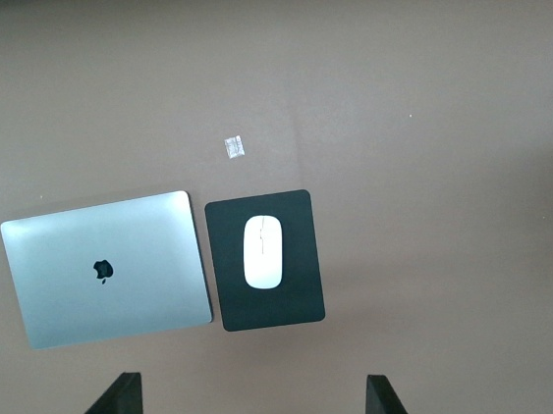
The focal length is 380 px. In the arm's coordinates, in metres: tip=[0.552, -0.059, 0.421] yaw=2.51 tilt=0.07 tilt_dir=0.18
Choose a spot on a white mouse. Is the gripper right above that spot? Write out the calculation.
White mouse: at (263, 231)
Where the gripper would land: (286, 241)
Offset right in the image ≈ -0.034 m
Offset up in the image ≈ 0.016 m
Image right, in the arm's axes = (cos(yaw), sin(yaw)) = (cos(2.51), sin(2.51)) = (-0.807, 0.590)
Image up, in the arm's axes = (-sin(yaw), cos(yaw)) = (-0.590, -0.807)
Move = offset right × image right + offset up × image up = -0.034 × (-0.807, 0.590) + 0.016 × (-0.590, -0.807) = (0.018, -0.033) m
Target = tip + move = (0.552, -0.059) + (0.018, -0.033) = (0.570, -0.092) m
Distance to move = √(0.018² + (-0.033)²) = 0.038 m
Lined up (within 0.02 m)? 0.038 ≥ 0.02, so no
